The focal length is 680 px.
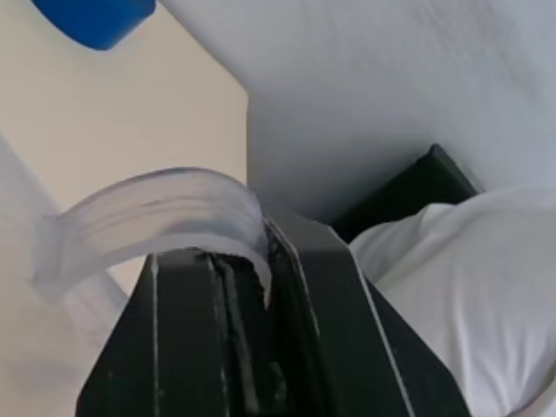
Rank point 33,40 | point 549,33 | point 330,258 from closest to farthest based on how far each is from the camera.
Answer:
point 330,258, point 33,40, point 549,33

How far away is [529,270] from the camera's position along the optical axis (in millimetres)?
680

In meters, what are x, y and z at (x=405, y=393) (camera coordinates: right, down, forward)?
(0.012, 0.017, 0.064)

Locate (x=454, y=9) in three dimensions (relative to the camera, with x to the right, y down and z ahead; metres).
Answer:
(0.178, -0.203, 0.746)

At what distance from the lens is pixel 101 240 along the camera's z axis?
0.083 meters

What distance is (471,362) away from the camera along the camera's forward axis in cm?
67.3

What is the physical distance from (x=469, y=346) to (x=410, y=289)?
0.257ft

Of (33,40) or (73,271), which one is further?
(33,40)

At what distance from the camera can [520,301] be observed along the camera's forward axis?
67.6 centimetres

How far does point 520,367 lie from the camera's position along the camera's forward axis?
2.211 ft

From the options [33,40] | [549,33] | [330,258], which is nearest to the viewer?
[330,258]

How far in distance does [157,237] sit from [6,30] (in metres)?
0.416

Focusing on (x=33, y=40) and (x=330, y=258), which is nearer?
(x=330, y=258)

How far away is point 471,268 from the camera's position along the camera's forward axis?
0.693 meters

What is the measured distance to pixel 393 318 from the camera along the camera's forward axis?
0.070m

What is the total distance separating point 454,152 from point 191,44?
0.349 meters

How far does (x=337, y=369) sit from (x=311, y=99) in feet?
2.485

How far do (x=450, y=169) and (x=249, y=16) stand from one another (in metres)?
0.300

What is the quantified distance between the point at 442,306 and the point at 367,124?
0.826 feet

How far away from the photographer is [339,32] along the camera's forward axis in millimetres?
752

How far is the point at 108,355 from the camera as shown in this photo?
0.063 m

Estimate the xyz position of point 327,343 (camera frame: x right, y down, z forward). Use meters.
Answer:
(0.005, 0.013, 0.064)

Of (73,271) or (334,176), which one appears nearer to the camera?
(73,271)
